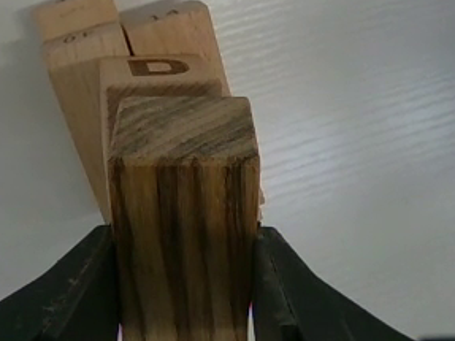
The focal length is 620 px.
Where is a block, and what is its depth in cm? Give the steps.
Position in the image: (184, 164)
Endpoints: (114, 233), (256, 233)
Apparent size = 256 - 114 = 142 px
Real size: about 2.9 cm
Distance = focal length * real size / apparent size = 620 * 2.9 / 142 = 12.7 cm
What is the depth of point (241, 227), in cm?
12.9
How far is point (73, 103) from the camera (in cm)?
18.1
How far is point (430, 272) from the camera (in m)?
0.267
